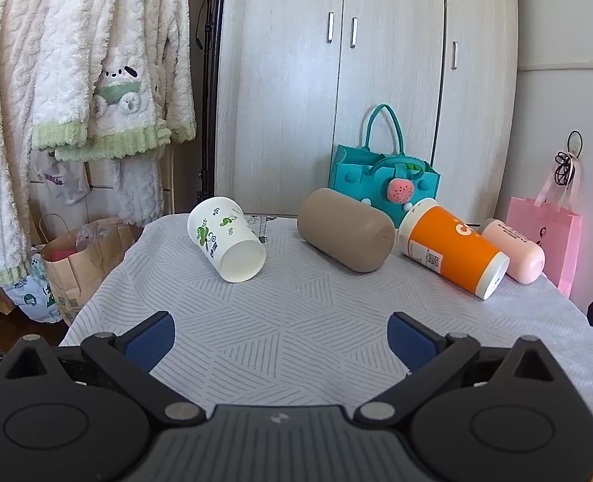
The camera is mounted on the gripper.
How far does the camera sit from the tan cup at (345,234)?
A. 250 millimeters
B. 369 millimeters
B. 369 millimeters
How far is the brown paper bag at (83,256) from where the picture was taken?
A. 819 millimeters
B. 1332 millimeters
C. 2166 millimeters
A. 819 millimeters
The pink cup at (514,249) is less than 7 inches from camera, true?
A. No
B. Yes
A. No
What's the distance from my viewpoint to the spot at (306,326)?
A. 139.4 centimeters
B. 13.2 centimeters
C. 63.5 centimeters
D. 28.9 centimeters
D. 28.9 centimeters
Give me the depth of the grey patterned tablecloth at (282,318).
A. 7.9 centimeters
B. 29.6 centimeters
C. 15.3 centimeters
B. 29.6 centimeters
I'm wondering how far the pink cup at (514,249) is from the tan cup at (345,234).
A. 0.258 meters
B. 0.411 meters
A. 0.258 meters
